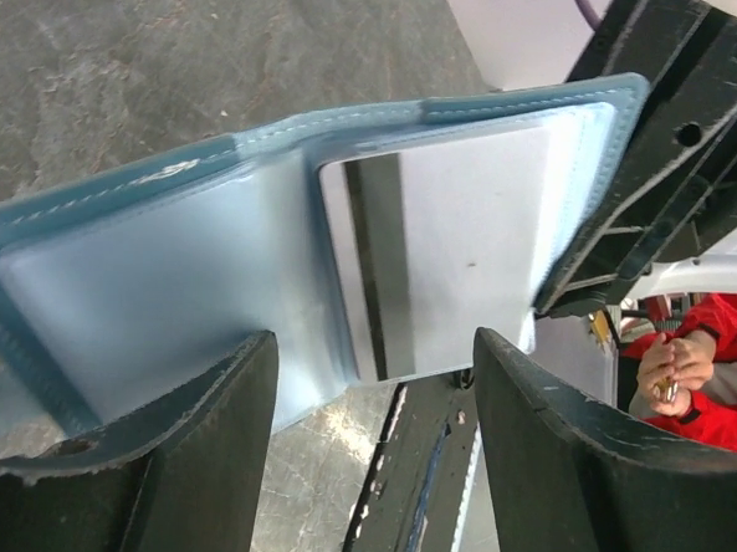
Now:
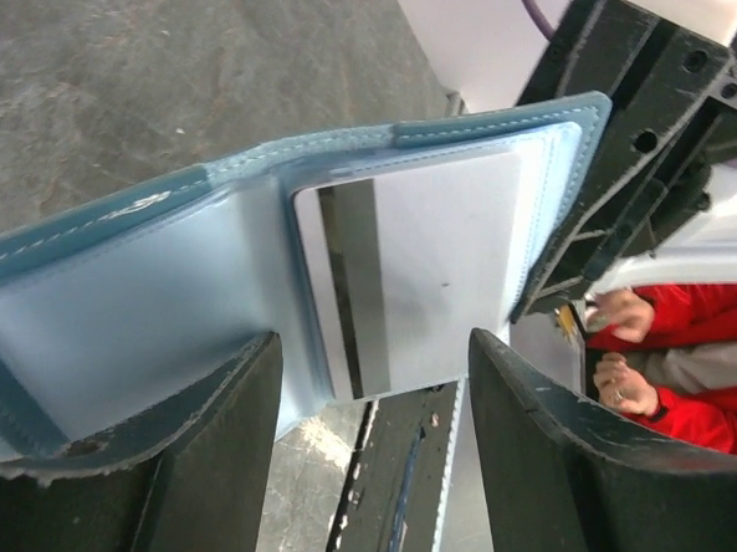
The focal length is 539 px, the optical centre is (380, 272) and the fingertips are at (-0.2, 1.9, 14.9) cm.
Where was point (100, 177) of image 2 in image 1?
[144, 153]
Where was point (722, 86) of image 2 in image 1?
out of view
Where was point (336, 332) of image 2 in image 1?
[360, 311]
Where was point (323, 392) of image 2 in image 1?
[347, 373]
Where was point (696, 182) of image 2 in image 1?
out of view
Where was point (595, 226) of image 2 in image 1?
[632, 222]
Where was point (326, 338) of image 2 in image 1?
[350, 317]
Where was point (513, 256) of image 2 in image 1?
[541, 240]
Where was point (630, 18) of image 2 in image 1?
[680, 6]
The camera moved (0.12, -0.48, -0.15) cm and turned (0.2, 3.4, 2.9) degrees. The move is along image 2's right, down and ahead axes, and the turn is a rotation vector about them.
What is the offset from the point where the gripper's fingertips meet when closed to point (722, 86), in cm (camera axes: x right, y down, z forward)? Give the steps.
In image 1: out of view, so can't triangulate
Estimated depth ≈ 20.3 cm
Right of the camera ≈ 13.1 cm
Down from the camera ≈ -7.1 cm
From the fingertips = (right, down, depth) − fingertips = (13.1, -7.1, 20.3) − (-0.2, 1.9, 14.9) = (13.3, -9.0, 5.4) cm
Is that point where the fingertips would close? no
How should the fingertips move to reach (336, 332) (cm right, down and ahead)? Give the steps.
In image 1: (360, 311)
Lens distortion: small
Corrected for the turn = (360, 311) rotated by (-0.2, -3.4, -2.9) degrees = (330, 315)
Shift in y = 315 − 332 = -17 px
Pixels from centre = 315 − 272 = 43 px
Depth = (focal length × move down − pixels from centre × move ahead) / shift = (539 × (-0.48) − 43 × (-0.15)) / (-17) = (-258.72 − (-6.45)) / (-17) = -252.27 / (-17) = 14.8 cm
Right of the camera = (x − centre x) × depth / focal length = (336 − 380) × 14.8 / 539 = -1.2 cm
Down from the camera = (y − centre y) × depth / focal length = (332 − 272) × 14.8 / 539 = 1.6 cm
From the fingertips = (right, down, depth) − fingertips = (-1.2, 1.6, 14.8) − (-0.2, 1.9, 14.9) = (-1.0, -0.3, -0.1) cm
Is that point where the fingertips would close? yes
